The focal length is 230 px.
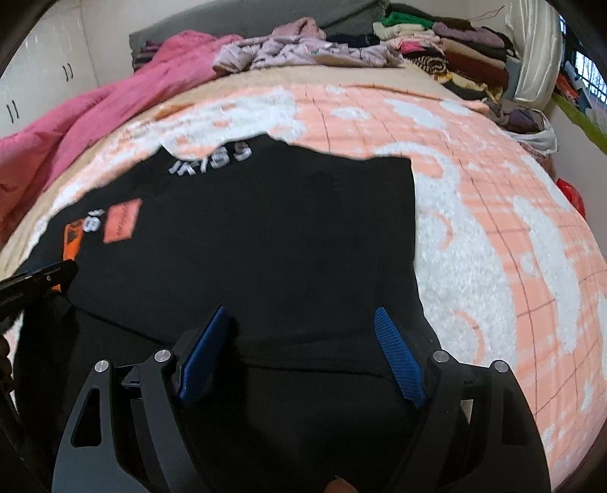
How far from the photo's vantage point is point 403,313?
0.110m

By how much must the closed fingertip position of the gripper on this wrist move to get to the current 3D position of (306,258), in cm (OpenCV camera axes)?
(0.2, -3.1, 0.8)

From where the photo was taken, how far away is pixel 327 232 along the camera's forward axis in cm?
14.6

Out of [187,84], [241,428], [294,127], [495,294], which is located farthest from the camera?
[187,84]

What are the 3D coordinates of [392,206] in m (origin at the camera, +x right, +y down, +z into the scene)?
(0.062, -0.029, 0.150)

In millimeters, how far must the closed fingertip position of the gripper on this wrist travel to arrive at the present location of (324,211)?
70

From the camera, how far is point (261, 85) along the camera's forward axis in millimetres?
465

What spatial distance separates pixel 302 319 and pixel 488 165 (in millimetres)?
300

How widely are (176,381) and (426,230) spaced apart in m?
0.175

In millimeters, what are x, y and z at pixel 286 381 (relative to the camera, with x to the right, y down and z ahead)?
(-8, 64, 99)

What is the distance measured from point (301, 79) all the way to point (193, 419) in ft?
2.172

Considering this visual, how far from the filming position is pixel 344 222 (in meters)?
0.149

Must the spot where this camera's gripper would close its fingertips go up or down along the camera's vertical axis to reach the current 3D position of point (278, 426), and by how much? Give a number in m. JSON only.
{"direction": "down", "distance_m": 0.047}

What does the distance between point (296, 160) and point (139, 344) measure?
0.188m

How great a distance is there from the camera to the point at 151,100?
1.766 ft

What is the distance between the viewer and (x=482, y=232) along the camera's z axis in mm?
149

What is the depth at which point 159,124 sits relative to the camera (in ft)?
1.133

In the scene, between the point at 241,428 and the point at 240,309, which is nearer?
the point at 241,428

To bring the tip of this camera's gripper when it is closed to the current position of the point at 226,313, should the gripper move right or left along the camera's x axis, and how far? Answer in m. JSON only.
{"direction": "left", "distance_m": 0.039}

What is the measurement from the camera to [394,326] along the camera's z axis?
0.302 ft

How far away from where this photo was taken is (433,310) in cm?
11.8

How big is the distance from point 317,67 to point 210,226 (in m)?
0.723

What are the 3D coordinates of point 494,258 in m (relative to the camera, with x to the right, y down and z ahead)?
(0.145, 0.007, 0.132)

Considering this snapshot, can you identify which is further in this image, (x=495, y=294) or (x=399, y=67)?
(x=399, y=67)

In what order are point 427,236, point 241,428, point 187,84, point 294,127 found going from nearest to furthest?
point 241,428 → point 427,236 → point 294,127 → point 187,84

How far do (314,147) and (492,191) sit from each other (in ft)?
0.675

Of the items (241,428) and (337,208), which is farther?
(337,208)
